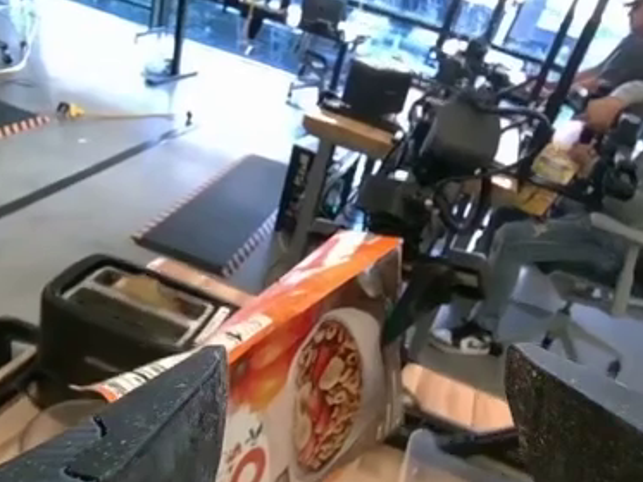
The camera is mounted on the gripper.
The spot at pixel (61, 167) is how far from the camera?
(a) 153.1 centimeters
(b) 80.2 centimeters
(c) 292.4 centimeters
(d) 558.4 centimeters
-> (c)
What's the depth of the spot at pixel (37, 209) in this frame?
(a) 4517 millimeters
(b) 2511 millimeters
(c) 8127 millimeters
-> (b)
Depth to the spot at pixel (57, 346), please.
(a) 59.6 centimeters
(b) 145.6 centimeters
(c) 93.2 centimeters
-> (a)
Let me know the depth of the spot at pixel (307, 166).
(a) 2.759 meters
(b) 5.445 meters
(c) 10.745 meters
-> (a)
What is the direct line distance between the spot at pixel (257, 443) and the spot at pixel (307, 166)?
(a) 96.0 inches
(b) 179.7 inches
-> (a)
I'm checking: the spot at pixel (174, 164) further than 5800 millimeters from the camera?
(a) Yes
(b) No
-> (b)
